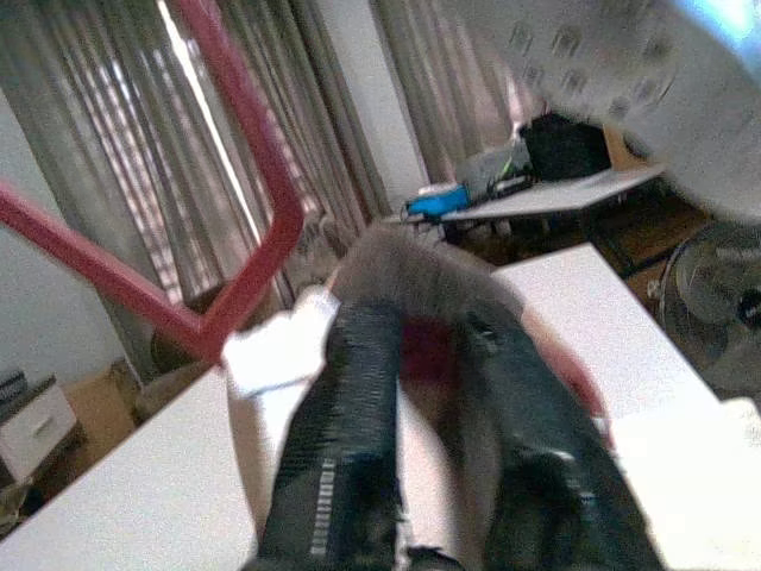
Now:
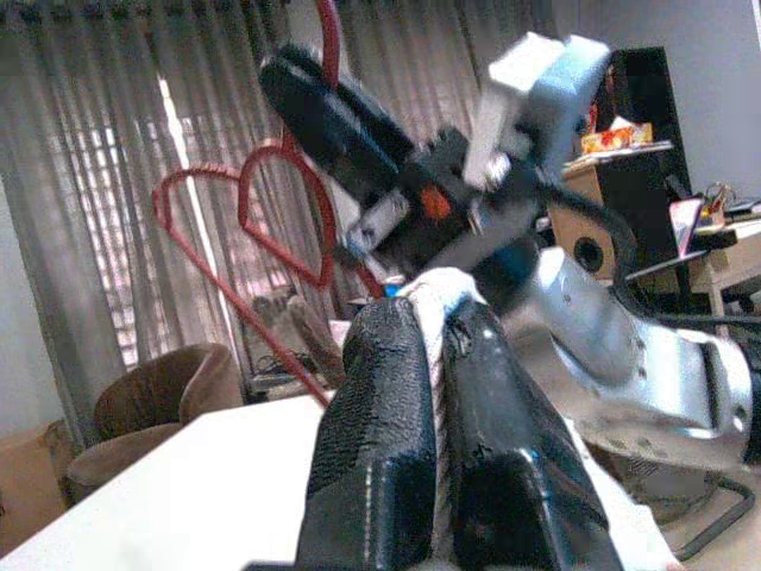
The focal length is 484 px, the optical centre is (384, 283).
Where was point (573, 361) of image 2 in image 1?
moved
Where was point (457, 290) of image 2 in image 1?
moved
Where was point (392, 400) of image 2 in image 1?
moved
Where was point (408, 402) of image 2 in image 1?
moved
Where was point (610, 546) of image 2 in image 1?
on the gripper
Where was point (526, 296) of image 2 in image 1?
moved
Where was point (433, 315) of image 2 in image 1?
moved
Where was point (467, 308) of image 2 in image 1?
on the gripper
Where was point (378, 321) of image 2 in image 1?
on the gripper
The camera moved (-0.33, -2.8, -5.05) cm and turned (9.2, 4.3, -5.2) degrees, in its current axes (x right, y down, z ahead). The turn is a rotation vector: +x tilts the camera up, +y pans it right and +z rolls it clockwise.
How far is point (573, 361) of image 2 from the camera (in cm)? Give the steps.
Same point in image 1: it moved, so can't triangulate
Depth: about 21.0 cm
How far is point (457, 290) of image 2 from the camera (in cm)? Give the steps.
Same point in image 1: it moved, so can't triangulate
Depth: about 9.0 cm
